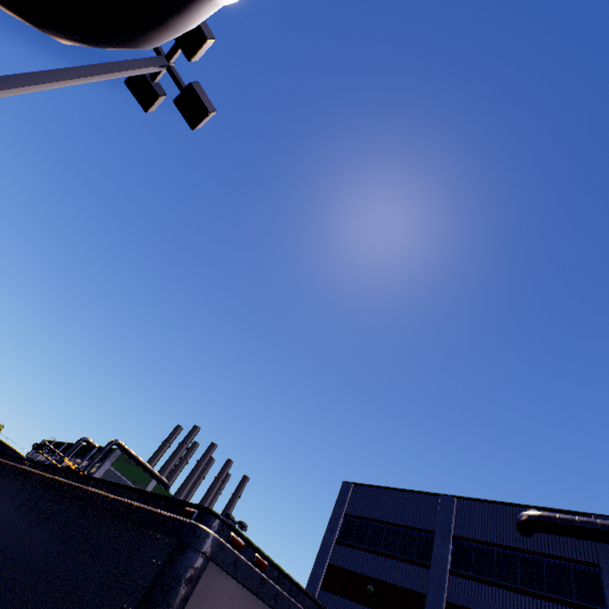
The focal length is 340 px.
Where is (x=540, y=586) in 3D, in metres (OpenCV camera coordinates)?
(11.75, 13.98, 16.58)

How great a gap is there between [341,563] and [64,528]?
82.6 feet

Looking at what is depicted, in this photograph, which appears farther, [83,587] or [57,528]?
[57,528]

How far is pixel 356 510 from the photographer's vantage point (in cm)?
2514

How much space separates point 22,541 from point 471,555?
23280 mm

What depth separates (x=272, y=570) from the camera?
2596 millimetres

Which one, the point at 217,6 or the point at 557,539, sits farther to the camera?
the point at 557,539

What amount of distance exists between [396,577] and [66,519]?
2351 cm

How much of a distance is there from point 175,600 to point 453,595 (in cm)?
2298

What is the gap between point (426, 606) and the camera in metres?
18.2

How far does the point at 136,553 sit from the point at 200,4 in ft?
12.2

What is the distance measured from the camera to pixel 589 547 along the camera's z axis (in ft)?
54.4

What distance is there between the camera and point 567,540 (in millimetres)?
17234

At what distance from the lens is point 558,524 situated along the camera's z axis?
16.9m

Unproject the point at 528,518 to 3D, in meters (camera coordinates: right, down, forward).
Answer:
(12.02, 11.45, 17.86)

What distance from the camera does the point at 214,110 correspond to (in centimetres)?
718

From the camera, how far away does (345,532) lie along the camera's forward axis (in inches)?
960

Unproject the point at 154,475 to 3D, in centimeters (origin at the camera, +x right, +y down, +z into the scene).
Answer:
(-2464, 2851, 5791)

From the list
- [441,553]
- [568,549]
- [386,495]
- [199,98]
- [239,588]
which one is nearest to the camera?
[239,588]

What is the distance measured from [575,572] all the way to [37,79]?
85.9 ft

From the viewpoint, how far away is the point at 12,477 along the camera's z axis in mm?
5171

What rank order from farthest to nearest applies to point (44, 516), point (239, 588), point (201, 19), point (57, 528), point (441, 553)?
point (441, 553) > point (44, 516) > point (57, 528) > point (201, 19) > point (239, 588)

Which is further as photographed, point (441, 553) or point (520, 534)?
point (441, 553)
